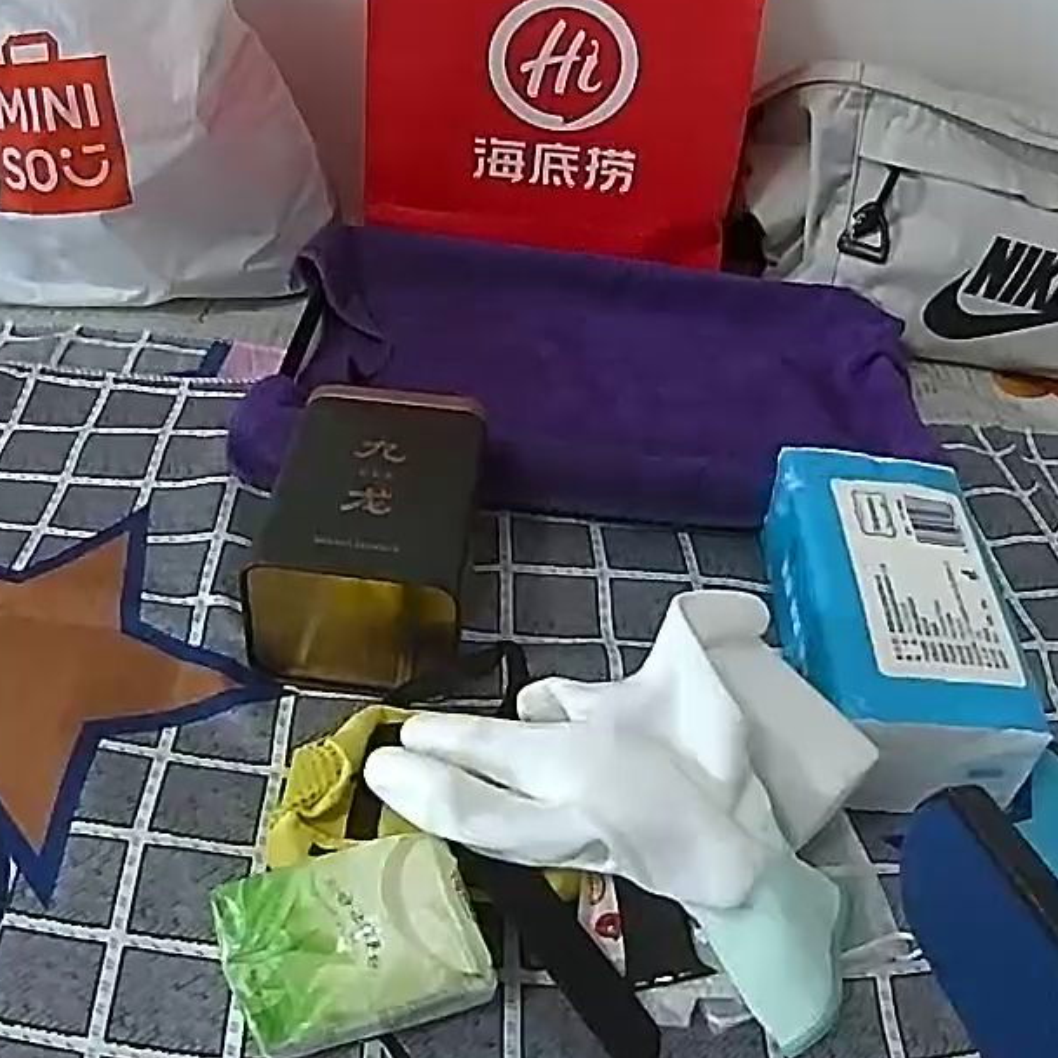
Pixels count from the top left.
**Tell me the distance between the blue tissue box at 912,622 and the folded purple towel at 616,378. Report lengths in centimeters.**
25.7 cm

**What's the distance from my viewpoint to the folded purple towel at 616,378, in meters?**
0.594 m

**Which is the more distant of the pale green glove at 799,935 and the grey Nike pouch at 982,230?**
The grey Nike pouch

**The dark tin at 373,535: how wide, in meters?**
0.077 m

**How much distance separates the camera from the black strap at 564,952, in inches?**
12.2 in

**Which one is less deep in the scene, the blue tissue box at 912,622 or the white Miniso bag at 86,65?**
The blue tissue box

